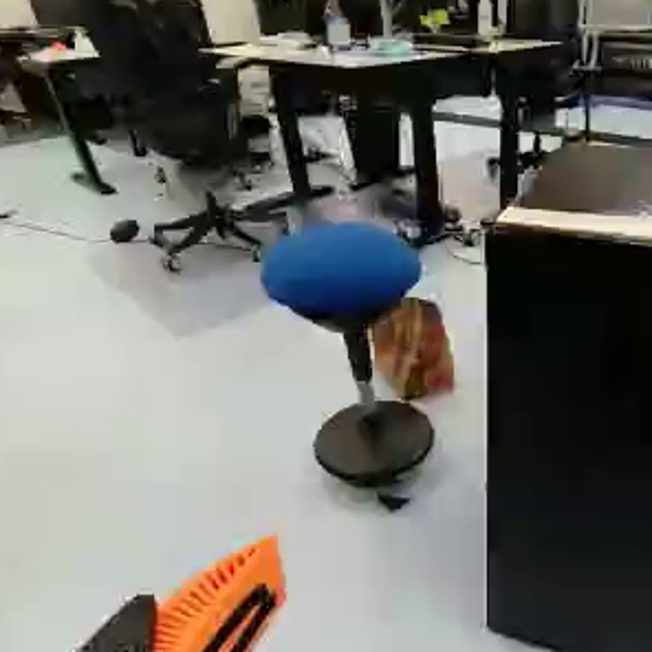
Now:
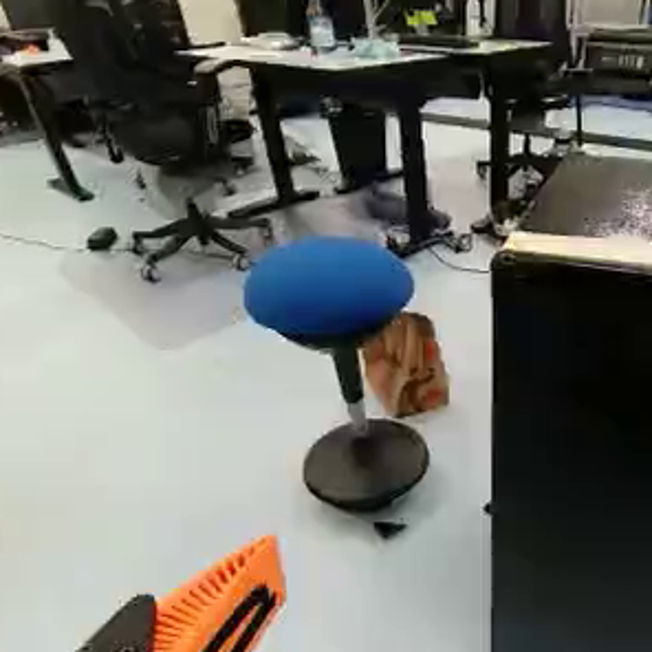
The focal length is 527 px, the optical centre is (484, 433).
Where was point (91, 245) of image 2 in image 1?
[114, 236]
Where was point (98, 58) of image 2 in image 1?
[124, 55]
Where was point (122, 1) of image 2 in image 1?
[148, 0]
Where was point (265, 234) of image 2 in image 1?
[282, 228]
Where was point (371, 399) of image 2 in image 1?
[380, 381]
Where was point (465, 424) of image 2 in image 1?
[467, 404]
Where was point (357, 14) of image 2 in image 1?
[374, 13]
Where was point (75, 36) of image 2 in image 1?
[103, 33]
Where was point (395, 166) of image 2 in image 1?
[407, 163]
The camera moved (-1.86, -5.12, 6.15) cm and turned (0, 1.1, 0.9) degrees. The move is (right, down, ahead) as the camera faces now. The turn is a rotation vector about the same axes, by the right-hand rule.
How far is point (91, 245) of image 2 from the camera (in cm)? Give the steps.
Same point in image 1: (114, 236)
Lens distortion: small
With the camera's turn undone = (114, 236) rotated by (0, -1.1, -0.9) degrees = (96, 239)
Disparity in y = 239 - 245 = -6 px, too small to triangulate
Estimated depth: about 272.4 cm
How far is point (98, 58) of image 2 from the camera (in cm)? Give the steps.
Same point in image 1: (124, 55)
Lens distortion: too large to triangulate
Estimated depth: about 158.3 cm
